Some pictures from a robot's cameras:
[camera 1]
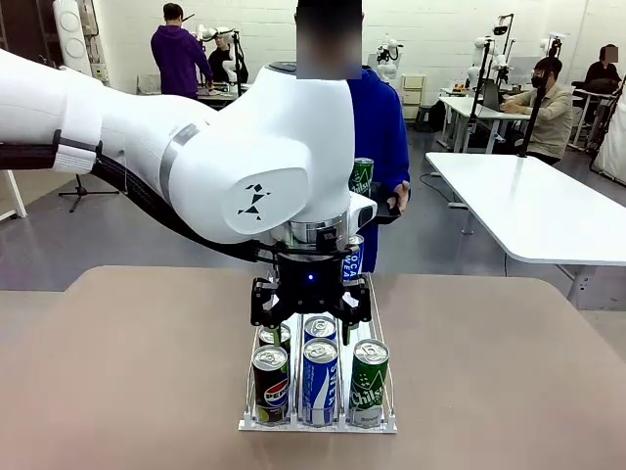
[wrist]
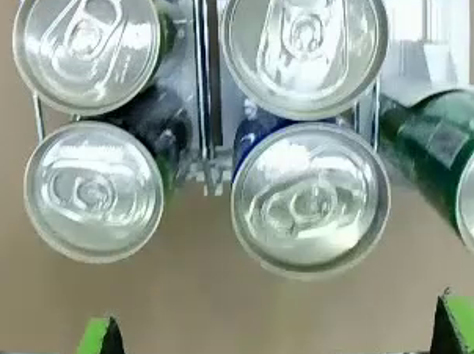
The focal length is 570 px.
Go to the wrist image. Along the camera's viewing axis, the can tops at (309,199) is 18 centimeters out.
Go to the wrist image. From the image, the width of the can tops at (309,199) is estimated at 5 centimeters.
